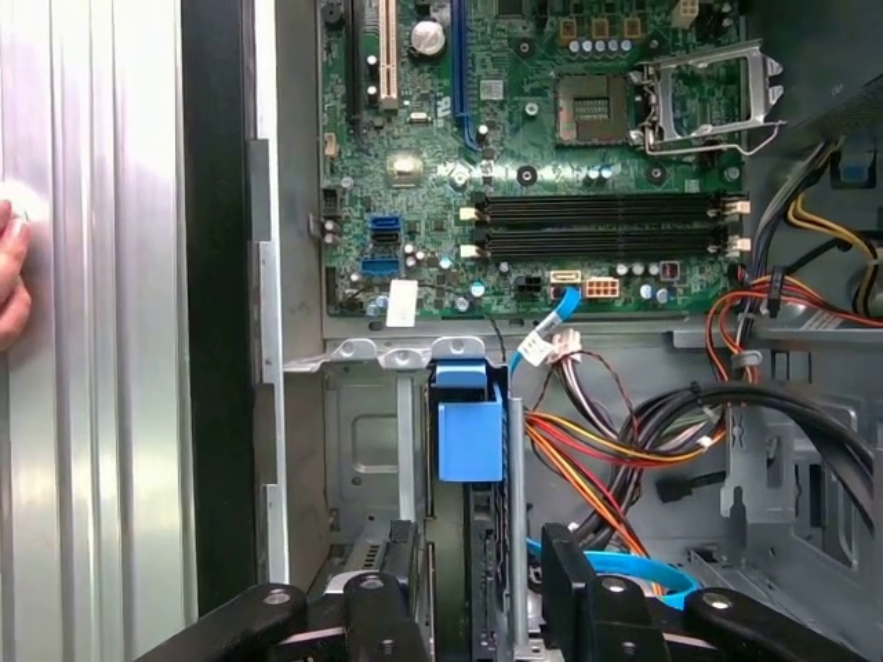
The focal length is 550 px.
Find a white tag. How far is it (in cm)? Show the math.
Pixel: (403, 290)
Edge pixels: (399, 327), (404, 280)
Size in pixels = sqrt((404 - 399)^2 + (327 - 280)^2) = 47 px
Physical size ≈ 2.4 cm
Distance from the camera = focal length * physical size / size in pixels = 550 * 2.4 / 47 = 28.1 cm
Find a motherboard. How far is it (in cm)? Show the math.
Pixel: (494, 178)
Edge pixels: (322, 159), (741, 159)
Size in pixels = 741 - 322 = 419 px
Physical size ≈ 24.5 cm
Distance from the camera = focal length * physical size / size in pixels = 550 * 24.5 / 419 = 32.2 cm
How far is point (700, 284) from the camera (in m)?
0.318
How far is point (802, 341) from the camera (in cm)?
26.5
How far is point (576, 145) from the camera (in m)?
0.318
